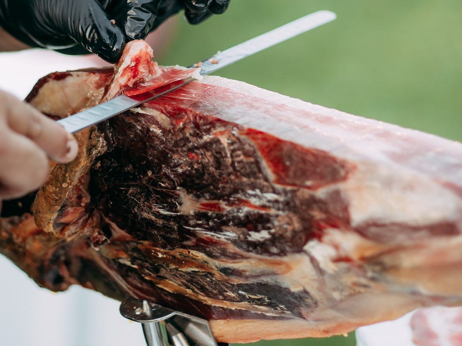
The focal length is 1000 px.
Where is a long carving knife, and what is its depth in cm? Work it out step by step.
Location: (203, 70)
Endpoints: (64, 126), (334, 13)
Span in pixels = √((334 − 64)² + (126 − 13)²) = 293 px
Real span ≈ 23.8 cm
Depth = focal length × real span / span in pixels = 1000 × 23.8 / 293 = 81.2 cm
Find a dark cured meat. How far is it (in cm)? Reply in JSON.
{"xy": [270, 212], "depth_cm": 72.4}
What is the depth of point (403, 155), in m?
0.679
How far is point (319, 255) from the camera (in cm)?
70.4
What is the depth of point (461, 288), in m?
0.641
